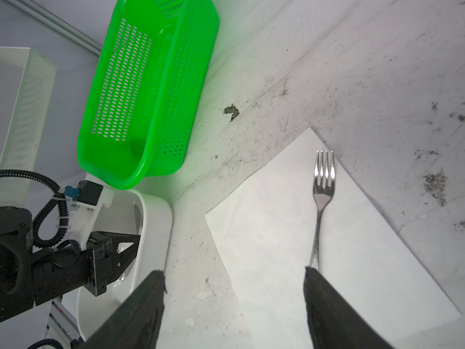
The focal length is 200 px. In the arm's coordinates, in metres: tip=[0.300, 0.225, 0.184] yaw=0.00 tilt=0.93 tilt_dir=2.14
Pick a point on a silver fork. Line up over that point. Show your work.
Silver fork: pixel (324, 174)
Spot straight below the gripper: (314, 247)
Error right in the image ≈ 0.019 m
Error up in the image ≈ 0.075 m
Image right, in the arm's axes = (cos(yaw), sin(yaw)) = (cos(0.00), sin(0.00)) = (1.000, 0.000)
Image up, in the arm's axes = (-sin(yaw), cos(yaw)) = (0.000, 1.000)
Move = error right × image right + error up × image up = 0.019 × (1.000, 0.000) + 0.075 × (0.000, 1.000) = (0.019, 0.075) m
Target = tip + move = (0.300, 0.225) + (0.019, 0.075) = (0.319, 0.300) m
Distance to move = √(0.019² + 0.075²) = 0.077 m
Lined up before moving (within 0.02 m)? 0.077 ≥ 0.02, so no
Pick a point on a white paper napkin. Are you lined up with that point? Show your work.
White paper napkin: pixel (263, 221)
Spot straight below the gripper: (314, 247)
Error right in the image ≈ -0.061 m
Error up in the image ≈ 0.027 m
Image right, in the arm's axes = (cos(yaw), sin(yaw)) = (cos(0.00), sin(0.00)) = (1.000, 0.000)
Image up, in the arm's axes = (-sin(yaw), cos(yaw)) = (0.000, 1.000)
Move = error right × image right + error up × image up = -0.061 × (1.000, 0.000) + 0.027 × (0.000, 1.000) = (-0.061, 0.027) m
Target = tip + move = (0.300, 0.225) + (-0.061, 0.027) = (0.239, 0.252) m
Distance to move = √((-0.061)² + 0.027²) = 0.067 m
Lined up (within 0.02 m)? 0.067 ≥ 0.02, so no
